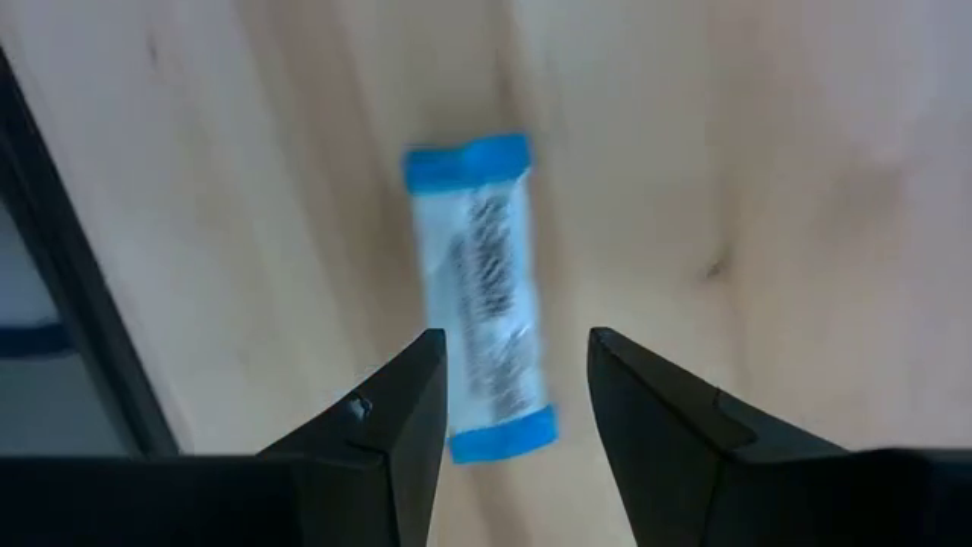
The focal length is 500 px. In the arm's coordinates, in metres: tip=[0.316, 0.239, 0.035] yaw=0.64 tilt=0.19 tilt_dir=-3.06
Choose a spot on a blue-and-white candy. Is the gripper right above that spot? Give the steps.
Blue-and-white candy: at (479, 342)
Going straight down, the gripper lands at: (539, 314)
Gap right in the image ≈ -0.016 m
Gap up in the image ≈ -0.007 m
Image right, in the arm's axes = (cos(yaw), sin(yaw)) = (cos(0.64), sin(0.64)) = (0.802, 0.597)
Image up, in the arm's axes = (-sin(yaw), cos(yaw)) = (-0.597, 0.802)
Move = gap right × image right + gap up × image up = -0.016 × (0.802, 0.597) + (-0.007) × (-0.597, 0.802) = (-0.009, -0.015) m
Target = tip + move = (0.316, 0.239) + (-0.009, -0.015) = (0.307, 0.224) m
Length of the move = √((-0.009)² + (-0.015)²) = 0.017 m
Lined up (within 0.02 m)? 0.017 < 0.02, so yes
